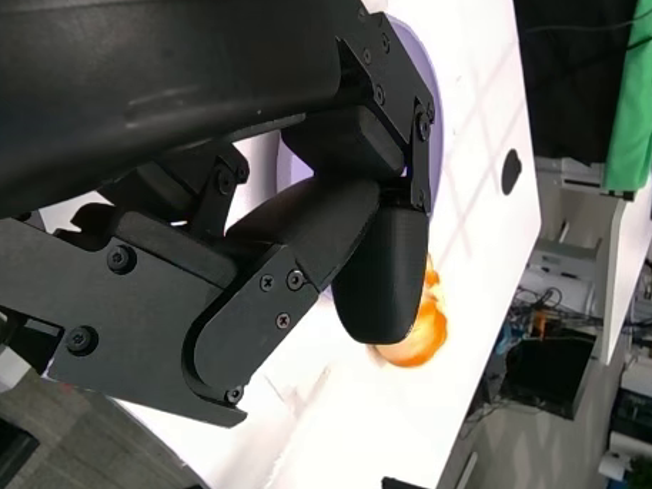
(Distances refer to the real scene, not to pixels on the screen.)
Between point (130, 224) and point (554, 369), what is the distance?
2.61 meters

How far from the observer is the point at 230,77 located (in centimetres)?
7.3

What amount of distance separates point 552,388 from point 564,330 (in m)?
0.29

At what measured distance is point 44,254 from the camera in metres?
0.07

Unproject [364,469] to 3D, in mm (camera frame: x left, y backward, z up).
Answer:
(-37, -537, -216)

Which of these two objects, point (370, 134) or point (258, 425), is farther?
point (258, 425)

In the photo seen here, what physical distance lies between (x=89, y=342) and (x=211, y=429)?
289mm

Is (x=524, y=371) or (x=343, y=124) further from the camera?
(x=524, y=371)

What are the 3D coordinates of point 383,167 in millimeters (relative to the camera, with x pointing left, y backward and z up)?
(-13, -130, 18)

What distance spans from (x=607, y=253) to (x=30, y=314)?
1.31 metres

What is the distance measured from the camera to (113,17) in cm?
6.2

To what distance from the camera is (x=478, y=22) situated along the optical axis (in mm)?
559

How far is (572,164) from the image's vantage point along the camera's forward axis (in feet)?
3.50

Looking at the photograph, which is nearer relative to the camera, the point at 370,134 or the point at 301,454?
the point at 370,134

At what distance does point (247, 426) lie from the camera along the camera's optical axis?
37.9cm

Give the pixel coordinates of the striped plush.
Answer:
(414, 340)

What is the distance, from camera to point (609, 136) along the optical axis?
0.98 m

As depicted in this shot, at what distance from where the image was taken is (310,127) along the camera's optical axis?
0.13m
